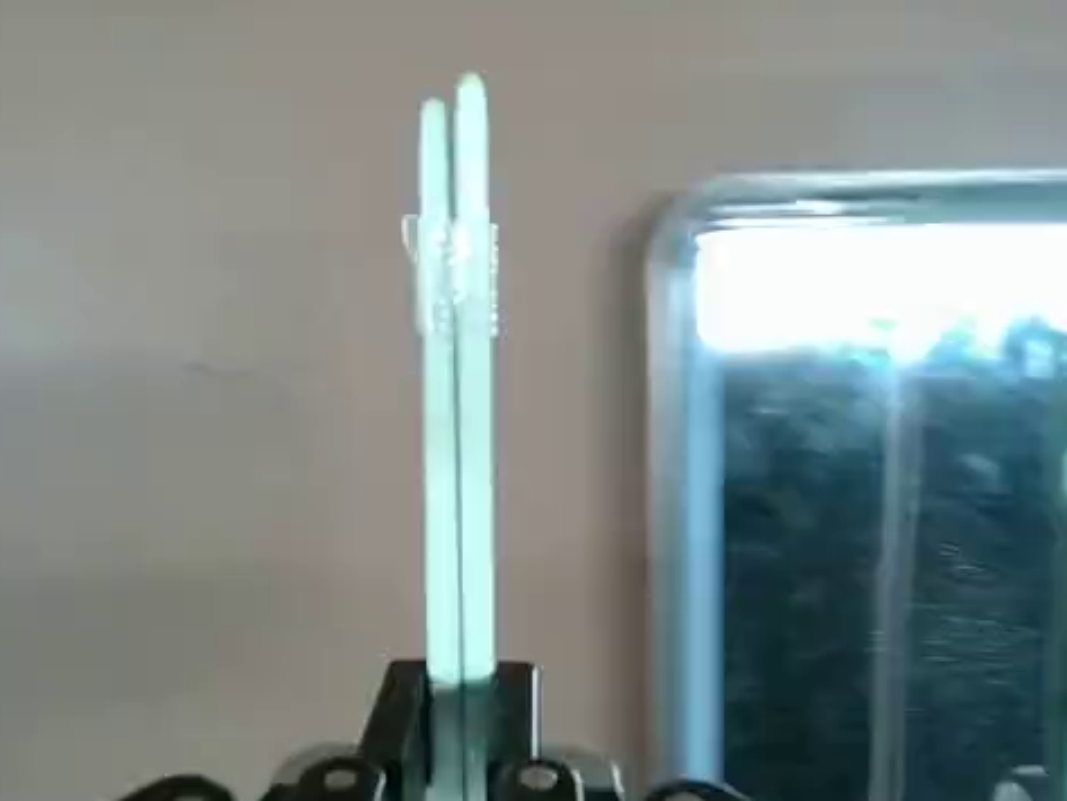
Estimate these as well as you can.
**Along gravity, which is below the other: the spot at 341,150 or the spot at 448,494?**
It's the spot at 341,150.

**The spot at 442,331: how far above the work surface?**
Its height is 11.9cm.

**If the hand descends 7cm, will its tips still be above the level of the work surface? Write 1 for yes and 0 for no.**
1.

